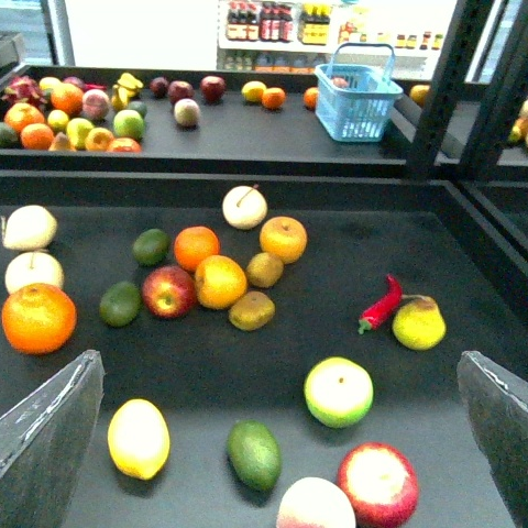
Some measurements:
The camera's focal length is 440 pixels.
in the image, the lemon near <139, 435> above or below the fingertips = Below.
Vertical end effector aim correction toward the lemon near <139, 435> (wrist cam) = Down.
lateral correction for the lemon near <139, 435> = Left.
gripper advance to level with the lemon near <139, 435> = 24.7 centimetres.
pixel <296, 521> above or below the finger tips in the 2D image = Below.
